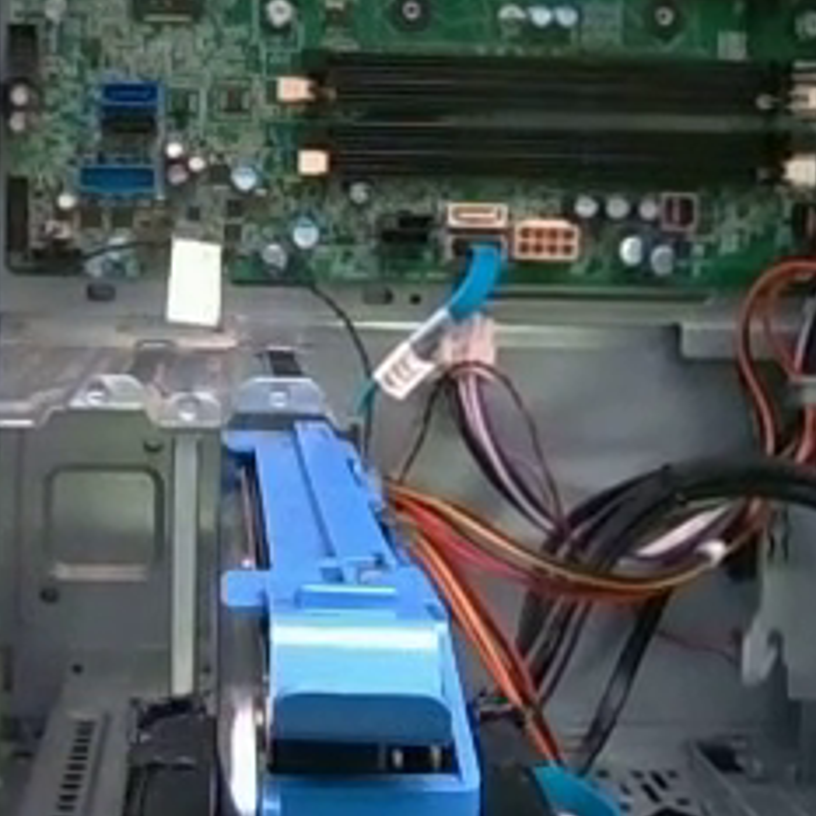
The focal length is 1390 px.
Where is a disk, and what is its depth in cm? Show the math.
Position in the image: (348, 793)
Edges: (222, 723), (474, 723)
Size in the image = 474 − 222 = 252 px
Actual size ≈ 2.6 cm
Depth = focal length × actual size / size in the image = 1390 × 2.6 / 252 = 14.3 cm
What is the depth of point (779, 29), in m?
0.412
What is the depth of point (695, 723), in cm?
43.9
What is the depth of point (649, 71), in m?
0.408
